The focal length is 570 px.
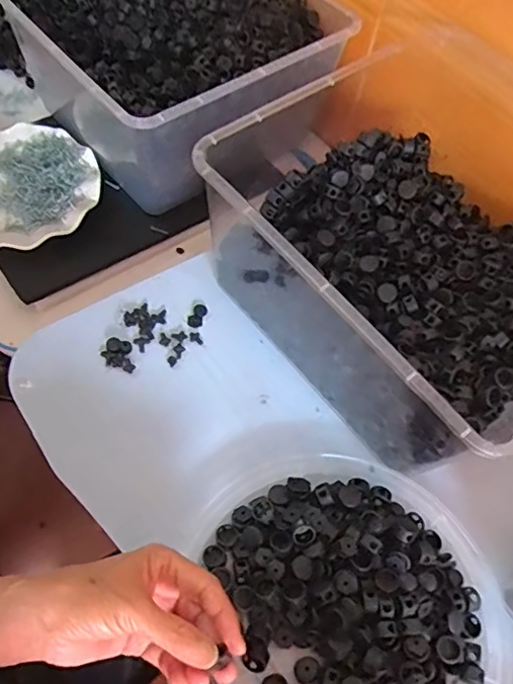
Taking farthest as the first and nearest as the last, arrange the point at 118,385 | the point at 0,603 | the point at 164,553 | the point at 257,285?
the point at 257,285, the point at 118,385, the point at 164,553, the point at 0,603

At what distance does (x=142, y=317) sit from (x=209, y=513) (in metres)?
0.18

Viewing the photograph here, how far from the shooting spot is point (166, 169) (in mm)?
594

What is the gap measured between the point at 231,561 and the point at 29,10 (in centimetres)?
61.2

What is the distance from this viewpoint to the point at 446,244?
0.53m

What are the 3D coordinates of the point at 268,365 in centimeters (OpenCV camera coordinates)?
(1.0, 2.2, 50.3)

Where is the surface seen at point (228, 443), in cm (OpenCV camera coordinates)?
(-2.3, 8.3, 45.5)

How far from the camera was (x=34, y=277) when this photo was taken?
0.56m

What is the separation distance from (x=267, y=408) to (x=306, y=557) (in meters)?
0.13

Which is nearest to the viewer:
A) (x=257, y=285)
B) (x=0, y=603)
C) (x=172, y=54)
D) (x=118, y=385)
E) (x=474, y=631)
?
(x=0, y=603)

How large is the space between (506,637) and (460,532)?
76 millimetres

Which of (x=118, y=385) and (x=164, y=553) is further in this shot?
(x=118, y=385)

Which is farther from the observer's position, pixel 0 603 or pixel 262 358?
pixel 262 358

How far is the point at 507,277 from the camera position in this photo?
0.51 metres

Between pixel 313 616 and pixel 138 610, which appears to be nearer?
pixel 138 610

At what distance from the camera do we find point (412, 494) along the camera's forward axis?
1.473ft

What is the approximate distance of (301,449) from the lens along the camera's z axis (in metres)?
0.45

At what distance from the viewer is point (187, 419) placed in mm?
463

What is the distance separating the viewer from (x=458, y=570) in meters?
0.42

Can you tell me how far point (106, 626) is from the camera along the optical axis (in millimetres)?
303

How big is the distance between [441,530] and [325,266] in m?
0.24

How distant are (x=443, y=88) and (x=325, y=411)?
336 millimetres

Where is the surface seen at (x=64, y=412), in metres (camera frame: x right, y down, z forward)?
(-0.155, 0.057, 0.445)
